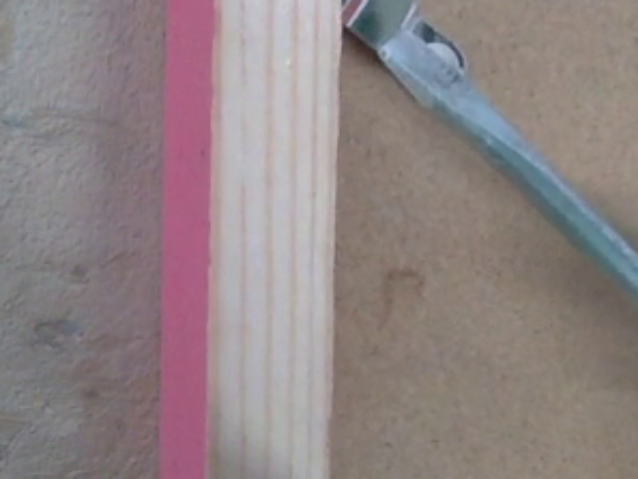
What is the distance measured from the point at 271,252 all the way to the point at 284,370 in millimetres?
12

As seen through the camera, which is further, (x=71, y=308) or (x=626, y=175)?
(x=626, y=175)

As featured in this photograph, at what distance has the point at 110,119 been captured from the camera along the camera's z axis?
0.099 m

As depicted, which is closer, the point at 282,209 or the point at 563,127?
the point at 282,209

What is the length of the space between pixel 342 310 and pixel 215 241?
2.5 cm

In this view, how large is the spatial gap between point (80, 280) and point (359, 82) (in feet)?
0.135

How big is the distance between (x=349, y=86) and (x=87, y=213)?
0.115 ft

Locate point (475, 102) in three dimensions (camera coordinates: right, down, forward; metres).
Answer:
(0.019, -0.017, 0.108)

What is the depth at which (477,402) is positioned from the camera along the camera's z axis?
0.360 feet

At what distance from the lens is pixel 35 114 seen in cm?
9.5

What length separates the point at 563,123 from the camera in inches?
4.50

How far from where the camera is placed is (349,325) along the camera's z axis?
103 millimetres

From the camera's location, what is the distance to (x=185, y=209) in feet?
0.293

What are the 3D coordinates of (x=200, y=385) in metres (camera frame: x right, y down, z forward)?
(-0.012, 0.015, 0.084)

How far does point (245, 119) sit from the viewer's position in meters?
0.084

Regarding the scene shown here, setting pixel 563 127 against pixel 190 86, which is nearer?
pixel 190 86

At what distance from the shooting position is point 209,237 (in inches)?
3.26

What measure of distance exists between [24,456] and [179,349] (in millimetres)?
23

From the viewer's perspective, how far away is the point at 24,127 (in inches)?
3.72

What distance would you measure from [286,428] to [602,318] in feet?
0.177

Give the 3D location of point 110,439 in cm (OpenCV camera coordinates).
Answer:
(-2.5, 2.4, 9.8)
